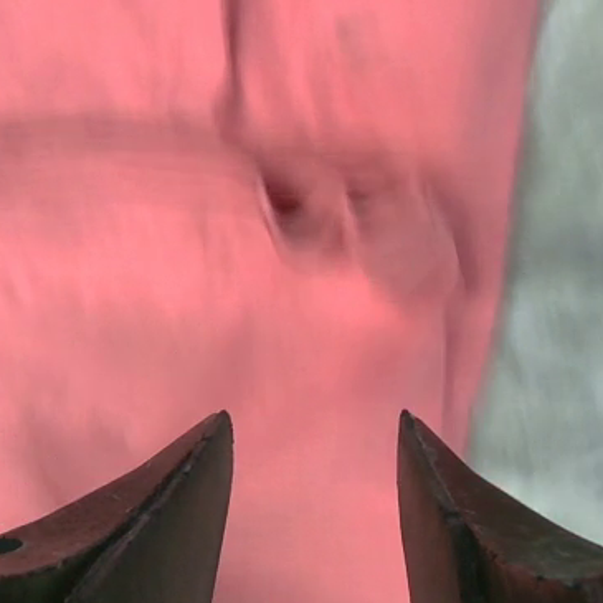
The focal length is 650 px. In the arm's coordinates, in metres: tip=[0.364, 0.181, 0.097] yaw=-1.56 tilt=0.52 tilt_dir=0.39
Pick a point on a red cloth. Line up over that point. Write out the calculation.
Red cloth: at (118, 197)
Where the gripper would land: (372, 314)
Error right in the image ≈ -0.090 m
Error up in the image ≈ 0.037 m
Image right, in the arm's axes = (cos(yaw), sin(yaw)) = (cos(-1.56), sin(-1.56)) = (0.011, -1.000)
Image up, in the arm's axes = (-sin(yaw), cos(yaw)) = (1.000, 0.011)
Move = error right * image right + error up * image up = -0.090 * (0.011, -1.000) + 0.037 * (1.000, 0.011) = (0.036, 0.090) m
New position = tip + move = (0.364, 0.181) + (0.036, 0.090) = (0.400, 0.271) m
Distance to move = sqrt(0.036^2 + 0.090^2) = 0.097 m
Already lined up (within 0.02 m)? 0.097 >= 0.02, so no
